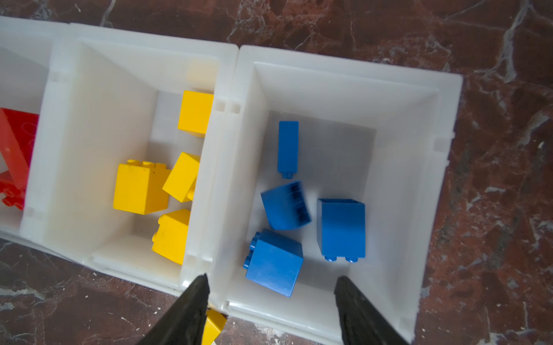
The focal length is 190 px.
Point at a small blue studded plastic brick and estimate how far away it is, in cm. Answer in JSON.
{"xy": [340, 213], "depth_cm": 14.8}
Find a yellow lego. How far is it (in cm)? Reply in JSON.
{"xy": [140, 197], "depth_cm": 17.1}
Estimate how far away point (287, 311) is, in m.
0.145
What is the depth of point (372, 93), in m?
0.116
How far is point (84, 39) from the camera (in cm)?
13.0
